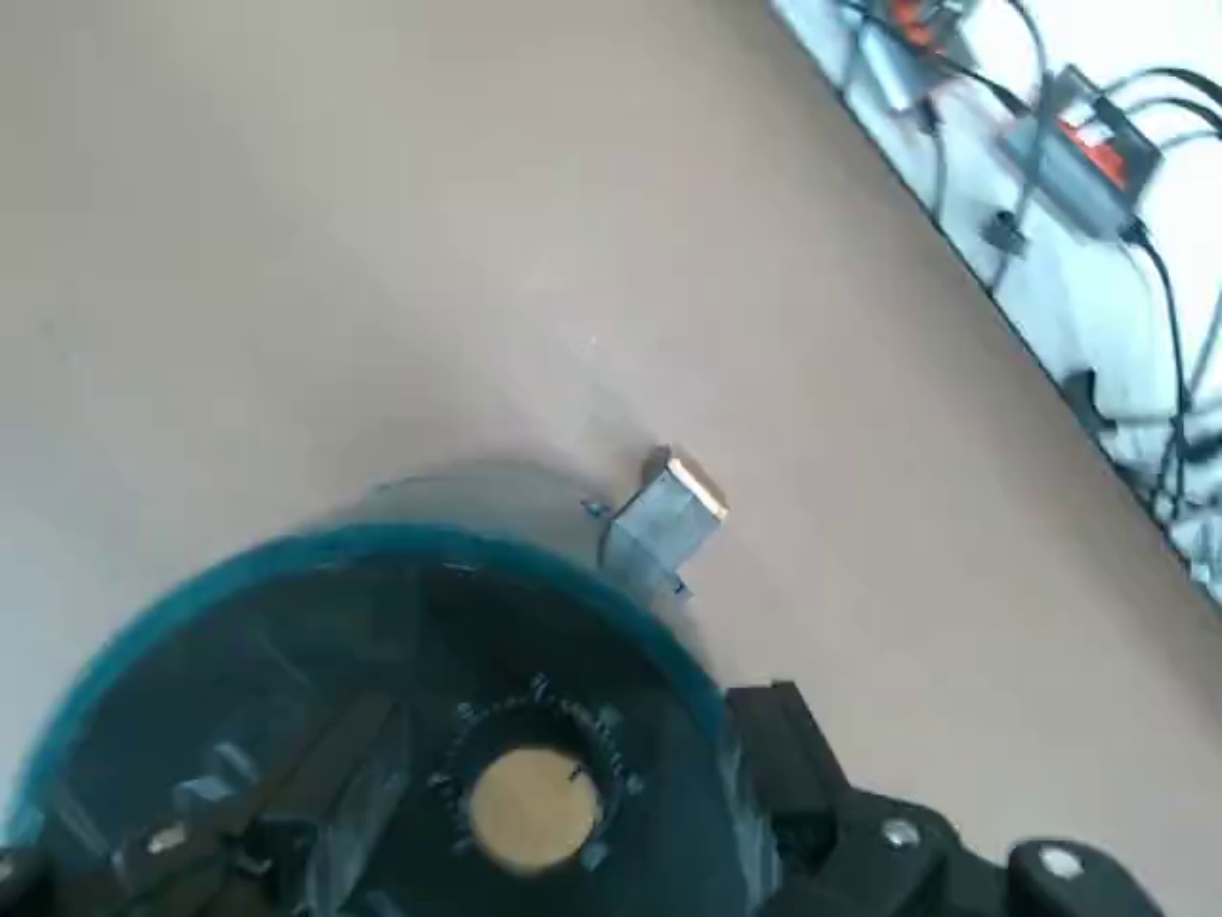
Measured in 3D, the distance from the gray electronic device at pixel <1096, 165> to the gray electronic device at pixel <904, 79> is 13 cm.
